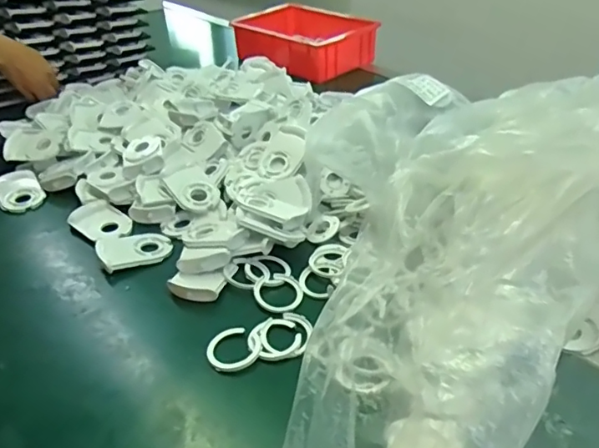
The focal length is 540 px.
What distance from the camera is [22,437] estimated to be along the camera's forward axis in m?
0.44

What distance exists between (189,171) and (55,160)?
248mm

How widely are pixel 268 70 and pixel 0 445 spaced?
75.5 centimetres

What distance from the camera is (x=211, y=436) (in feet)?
1.45

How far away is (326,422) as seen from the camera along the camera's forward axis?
41.0cm

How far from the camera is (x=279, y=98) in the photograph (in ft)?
3.06

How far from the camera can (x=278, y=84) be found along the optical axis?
1.00 meters

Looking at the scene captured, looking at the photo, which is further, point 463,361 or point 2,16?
point 2,16

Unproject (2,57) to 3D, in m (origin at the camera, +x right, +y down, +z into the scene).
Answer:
(-0.552, -0.309, 1.002)

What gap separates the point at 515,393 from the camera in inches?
15.08

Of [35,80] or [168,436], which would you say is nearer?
[168,436]

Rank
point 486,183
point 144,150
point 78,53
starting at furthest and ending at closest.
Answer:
1. point 78,53
2. point 144,150
3. point 486,183

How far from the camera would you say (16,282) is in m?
0.64

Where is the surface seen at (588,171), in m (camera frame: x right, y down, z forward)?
(0.240, -0.044, 0.443)

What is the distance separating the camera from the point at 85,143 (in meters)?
0.83

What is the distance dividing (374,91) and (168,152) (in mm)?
306

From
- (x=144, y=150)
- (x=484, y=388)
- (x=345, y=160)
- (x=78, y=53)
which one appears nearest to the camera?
(x=484, y=388)

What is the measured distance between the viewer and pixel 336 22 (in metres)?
1.39

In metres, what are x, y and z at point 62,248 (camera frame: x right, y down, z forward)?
(-0.296, 0.030, 0.673)

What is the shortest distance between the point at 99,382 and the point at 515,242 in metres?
0.39

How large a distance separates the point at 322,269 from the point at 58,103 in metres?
0.60

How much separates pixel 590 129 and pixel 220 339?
38.4cm

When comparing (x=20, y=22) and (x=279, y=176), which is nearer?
(x=279, y=176)
